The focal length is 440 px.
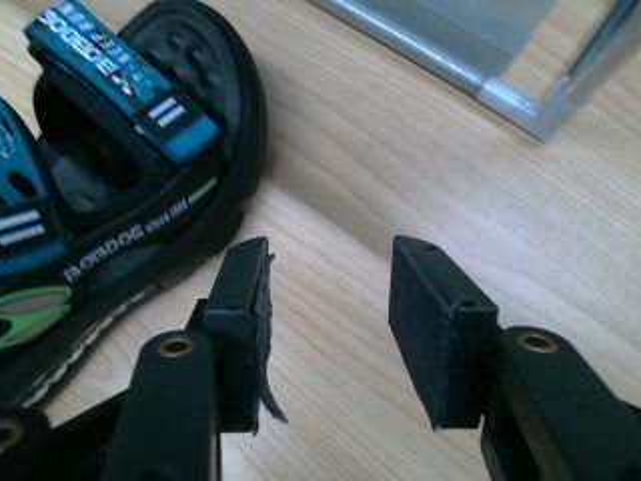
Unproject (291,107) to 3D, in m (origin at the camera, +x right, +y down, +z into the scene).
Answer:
(-0.013, -0.060, 0.194)

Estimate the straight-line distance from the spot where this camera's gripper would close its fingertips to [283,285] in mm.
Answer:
66

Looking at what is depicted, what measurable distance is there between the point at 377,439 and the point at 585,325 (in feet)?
0.301

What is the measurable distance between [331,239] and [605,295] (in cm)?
11.0

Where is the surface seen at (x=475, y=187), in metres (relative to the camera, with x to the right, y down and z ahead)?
(0.065, -0.022, 0.186)

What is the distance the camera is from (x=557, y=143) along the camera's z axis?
0.629ft

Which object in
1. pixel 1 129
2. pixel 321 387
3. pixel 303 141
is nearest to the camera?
pixel 1 129

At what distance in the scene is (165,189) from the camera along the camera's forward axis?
5.24 inches

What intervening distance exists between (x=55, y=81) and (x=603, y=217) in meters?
0.210

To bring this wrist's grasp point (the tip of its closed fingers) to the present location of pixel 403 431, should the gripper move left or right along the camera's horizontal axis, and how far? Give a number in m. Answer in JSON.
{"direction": "right", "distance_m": 0.028}

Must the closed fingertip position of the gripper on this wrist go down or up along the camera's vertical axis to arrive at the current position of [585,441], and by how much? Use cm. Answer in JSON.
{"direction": "down", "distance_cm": 1.7}

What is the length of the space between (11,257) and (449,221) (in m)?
0.153

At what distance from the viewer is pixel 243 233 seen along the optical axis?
7.09 inches

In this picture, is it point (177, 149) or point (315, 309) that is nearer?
point (177, 149)

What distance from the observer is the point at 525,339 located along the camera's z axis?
7.2 cm

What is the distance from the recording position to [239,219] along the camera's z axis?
167 millimetres

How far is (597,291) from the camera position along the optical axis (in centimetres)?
17.7

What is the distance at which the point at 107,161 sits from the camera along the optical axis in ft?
0.527

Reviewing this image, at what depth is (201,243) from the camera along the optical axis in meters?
0.159

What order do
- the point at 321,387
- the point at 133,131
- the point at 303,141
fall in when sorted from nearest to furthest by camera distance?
the point at 133,131
the point at 321,387
the point at 303,141

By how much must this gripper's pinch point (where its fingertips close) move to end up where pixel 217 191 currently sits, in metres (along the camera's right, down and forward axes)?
(-0.039, -0.024, 0.042)

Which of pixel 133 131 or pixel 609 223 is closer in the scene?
pixel 133 131

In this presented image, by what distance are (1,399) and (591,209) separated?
0.760 feet

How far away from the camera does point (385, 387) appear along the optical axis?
166 mm

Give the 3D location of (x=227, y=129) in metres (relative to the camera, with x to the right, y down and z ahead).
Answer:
(-0.034, -0.040, 0.156)

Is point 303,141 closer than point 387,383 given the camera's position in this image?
No
